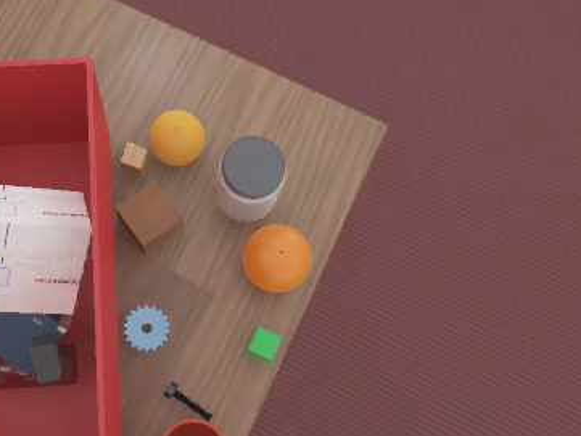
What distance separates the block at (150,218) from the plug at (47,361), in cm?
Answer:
19.3 cm.
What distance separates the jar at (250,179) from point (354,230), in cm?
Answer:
77.0 cm.
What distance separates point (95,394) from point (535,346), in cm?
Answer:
97.2 cm.
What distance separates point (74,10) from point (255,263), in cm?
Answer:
38.7 cm.
